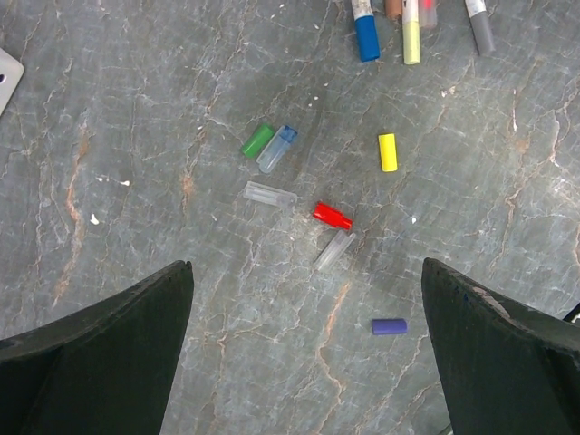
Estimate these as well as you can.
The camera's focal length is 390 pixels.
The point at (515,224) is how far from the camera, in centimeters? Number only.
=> 32.2
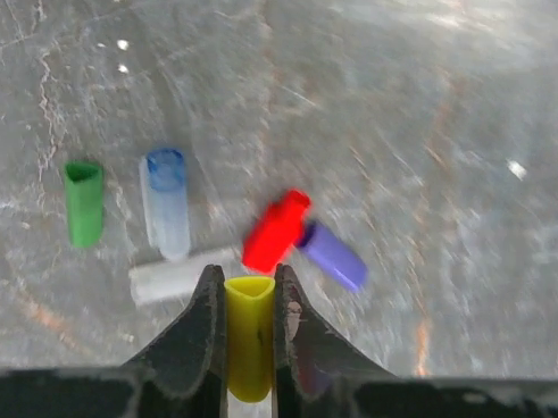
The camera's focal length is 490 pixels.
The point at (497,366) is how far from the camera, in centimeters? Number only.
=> 23.2
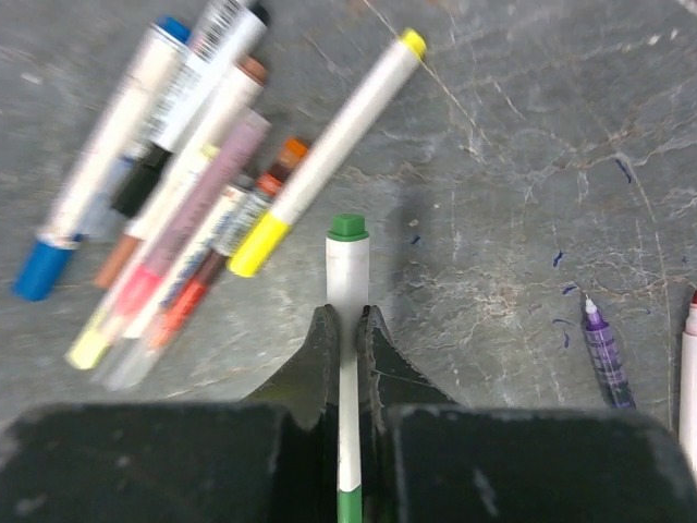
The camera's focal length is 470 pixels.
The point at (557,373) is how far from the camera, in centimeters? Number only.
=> 19.6
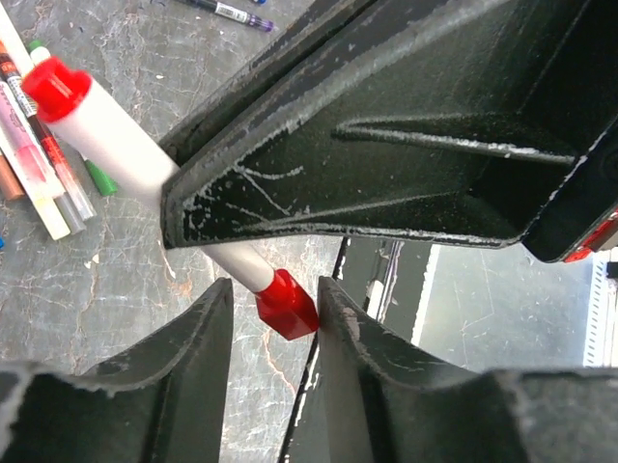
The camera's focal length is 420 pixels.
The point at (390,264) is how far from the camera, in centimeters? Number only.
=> 46.2
